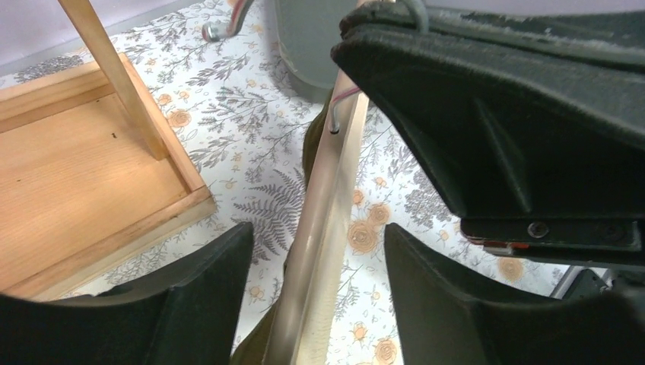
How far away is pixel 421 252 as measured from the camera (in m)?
0.103

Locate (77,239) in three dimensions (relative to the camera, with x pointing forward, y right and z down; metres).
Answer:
(0.368, -0.280, 0.062)

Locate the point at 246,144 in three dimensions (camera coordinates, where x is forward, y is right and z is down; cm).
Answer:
(46.1, -10.8, -5.8)

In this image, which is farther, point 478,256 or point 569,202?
point 478,256

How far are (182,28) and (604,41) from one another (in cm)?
57.3

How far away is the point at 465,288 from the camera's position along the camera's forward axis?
0.075 meters

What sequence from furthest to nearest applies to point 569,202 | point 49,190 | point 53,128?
1. point 53,128
2. point 49,190
3. point 569,202

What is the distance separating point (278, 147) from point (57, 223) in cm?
27.8

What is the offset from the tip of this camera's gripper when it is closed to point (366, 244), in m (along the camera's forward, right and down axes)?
(0.289, 0.060, 0.059)

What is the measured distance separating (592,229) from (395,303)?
0.068 metres

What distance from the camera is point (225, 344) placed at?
0.354 ft

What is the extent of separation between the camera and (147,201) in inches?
15.71

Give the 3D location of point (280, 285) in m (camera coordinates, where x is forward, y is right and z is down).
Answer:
(0.396, -0.053, 0.121)

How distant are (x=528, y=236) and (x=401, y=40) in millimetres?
80

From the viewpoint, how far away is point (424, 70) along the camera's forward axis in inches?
3.06

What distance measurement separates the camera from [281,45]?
0.460 metres

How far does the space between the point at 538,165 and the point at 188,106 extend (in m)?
0.463

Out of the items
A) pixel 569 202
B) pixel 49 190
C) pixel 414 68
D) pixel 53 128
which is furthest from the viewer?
pixel 53 128

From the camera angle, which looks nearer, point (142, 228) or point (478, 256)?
point (142, 228)

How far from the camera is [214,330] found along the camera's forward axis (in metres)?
0.097

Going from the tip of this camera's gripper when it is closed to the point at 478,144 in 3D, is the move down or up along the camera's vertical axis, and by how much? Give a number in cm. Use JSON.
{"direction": "up", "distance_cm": 3.2}

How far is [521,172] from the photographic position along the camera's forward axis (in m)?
0.100

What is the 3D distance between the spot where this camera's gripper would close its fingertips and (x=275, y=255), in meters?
0.275

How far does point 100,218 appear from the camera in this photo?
0.381 metres

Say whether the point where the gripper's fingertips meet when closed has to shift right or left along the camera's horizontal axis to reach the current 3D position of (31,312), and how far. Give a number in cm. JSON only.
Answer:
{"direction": "left", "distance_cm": 3.4}

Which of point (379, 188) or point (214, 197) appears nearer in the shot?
point (214, 197)

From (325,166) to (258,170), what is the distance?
0.327 m
